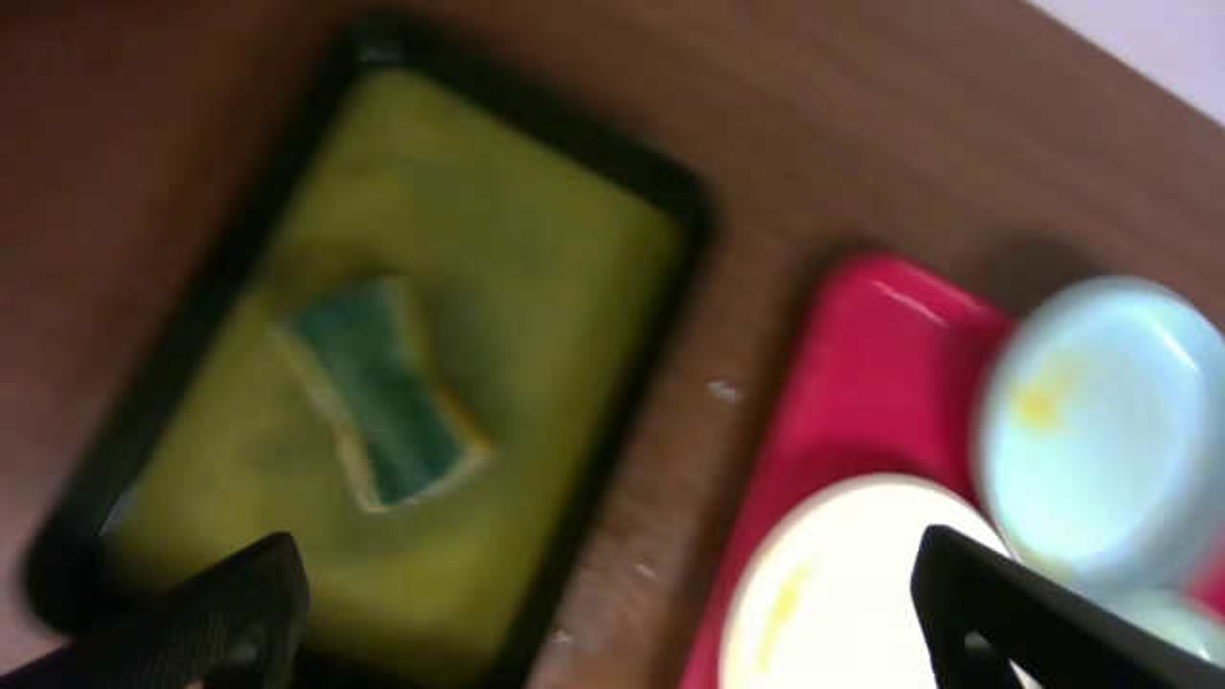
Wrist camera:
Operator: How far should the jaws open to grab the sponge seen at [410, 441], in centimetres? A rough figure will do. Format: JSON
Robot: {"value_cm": 5}
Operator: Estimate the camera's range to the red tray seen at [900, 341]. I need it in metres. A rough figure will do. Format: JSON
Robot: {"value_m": 0.36}
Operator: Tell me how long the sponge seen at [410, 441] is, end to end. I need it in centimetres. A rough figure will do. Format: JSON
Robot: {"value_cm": 10}
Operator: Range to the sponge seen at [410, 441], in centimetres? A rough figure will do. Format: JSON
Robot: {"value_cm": 27}
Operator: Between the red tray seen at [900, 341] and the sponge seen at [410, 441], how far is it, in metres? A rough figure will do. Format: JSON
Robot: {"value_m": 0.27}
